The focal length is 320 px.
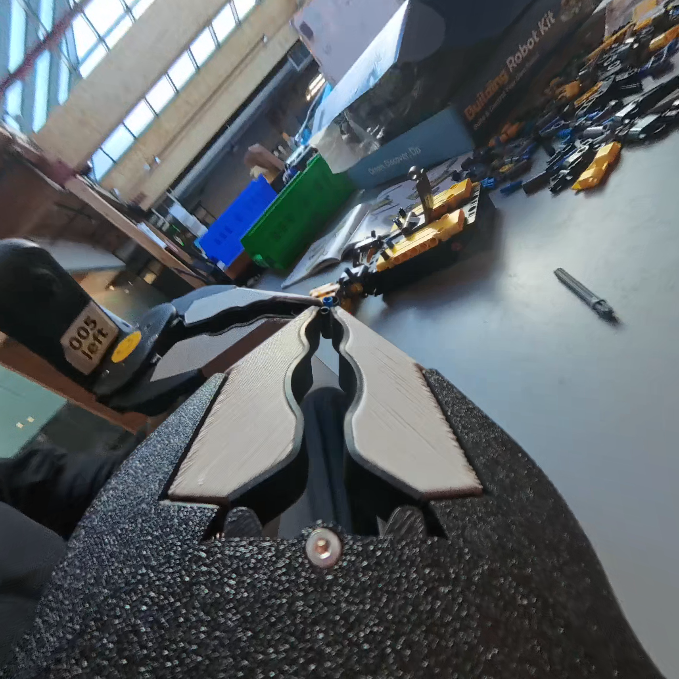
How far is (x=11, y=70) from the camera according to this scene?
4.081 meters

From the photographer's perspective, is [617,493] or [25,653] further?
[617,493]

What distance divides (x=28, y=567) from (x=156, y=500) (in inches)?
11.06

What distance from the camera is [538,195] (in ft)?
0.781

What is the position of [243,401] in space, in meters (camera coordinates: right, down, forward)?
(-0.026, 0.017, 0.084)

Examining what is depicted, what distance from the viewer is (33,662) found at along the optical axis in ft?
0.133

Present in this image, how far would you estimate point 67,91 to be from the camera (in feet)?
15.382

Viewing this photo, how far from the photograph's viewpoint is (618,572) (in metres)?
0.095

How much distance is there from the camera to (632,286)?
0.147 m

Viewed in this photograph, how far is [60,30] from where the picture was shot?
3938mm

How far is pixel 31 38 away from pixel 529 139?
22.655 feet

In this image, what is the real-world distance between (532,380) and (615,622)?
11.4 cm

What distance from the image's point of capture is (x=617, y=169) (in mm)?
200

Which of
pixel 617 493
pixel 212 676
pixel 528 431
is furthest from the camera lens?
pixel 528 431

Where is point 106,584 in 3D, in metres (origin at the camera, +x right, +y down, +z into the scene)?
(-0.037, 0.039, 0.048)

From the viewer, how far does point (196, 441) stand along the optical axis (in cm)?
7.2

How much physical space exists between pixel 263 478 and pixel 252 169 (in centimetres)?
200.1

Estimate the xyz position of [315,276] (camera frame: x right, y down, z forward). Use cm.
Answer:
(-4.1, -10.0, 50.8)

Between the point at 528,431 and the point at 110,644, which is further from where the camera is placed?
the point at 528,431

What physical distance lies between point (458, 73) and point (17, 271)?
1.427 ft

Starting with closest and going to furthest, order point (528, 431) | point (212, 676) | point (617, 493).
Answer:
point (212, 676) → point (617, 493) → point (528, 431)

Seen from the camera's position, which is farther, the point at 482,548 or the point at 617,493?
the point at 617,493

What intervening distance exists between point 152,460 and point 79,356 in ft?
0.594
